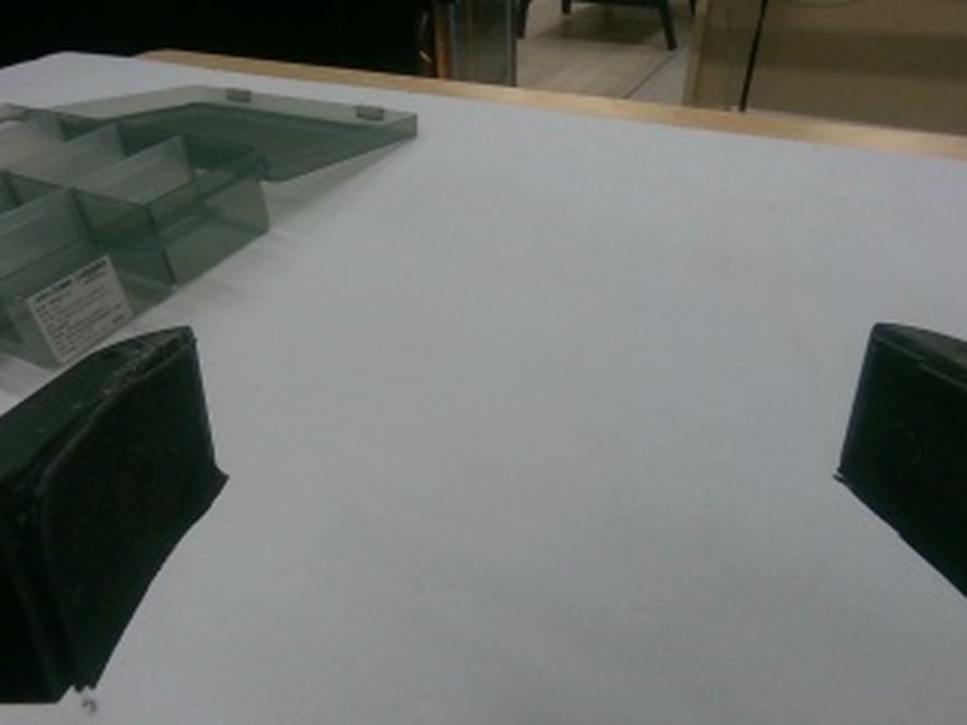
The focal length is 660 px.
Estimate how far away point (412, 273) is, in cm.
29.3
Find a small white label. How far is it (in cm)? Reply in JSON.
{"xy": [77, 309], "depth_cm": 24.6}
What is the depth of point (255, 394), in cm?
23.3
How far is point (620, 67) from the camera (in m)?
2.838
